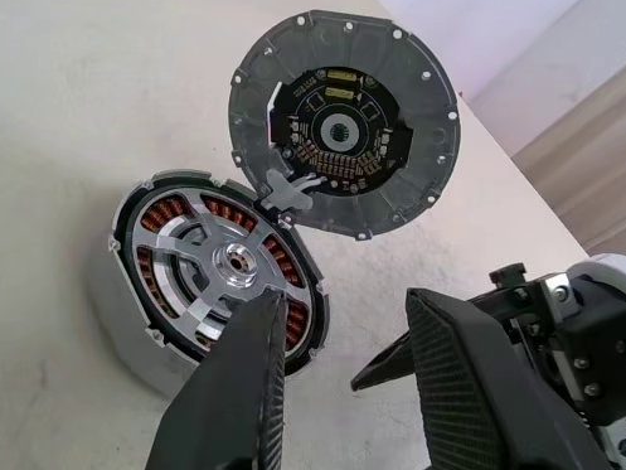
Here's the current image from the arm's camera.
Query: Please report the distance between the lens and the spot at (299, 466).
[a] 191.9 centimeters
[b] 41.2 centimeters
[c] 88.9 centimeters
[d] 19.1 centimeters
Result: d
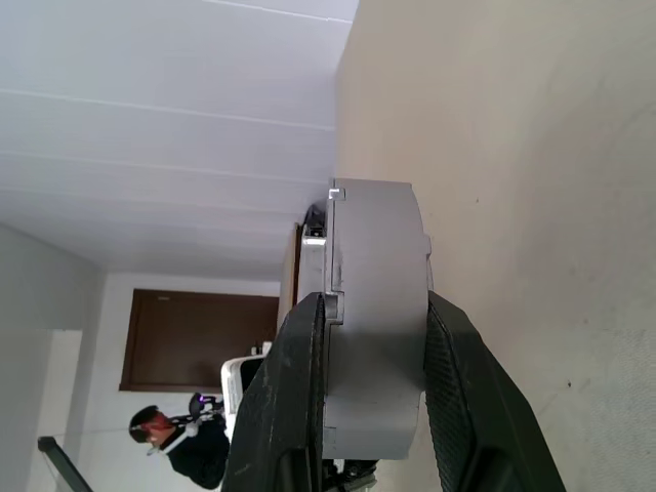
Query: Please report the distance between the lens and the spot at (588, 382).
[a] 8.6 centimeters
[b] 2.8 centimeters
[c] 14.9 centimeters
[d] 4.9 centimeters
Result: c
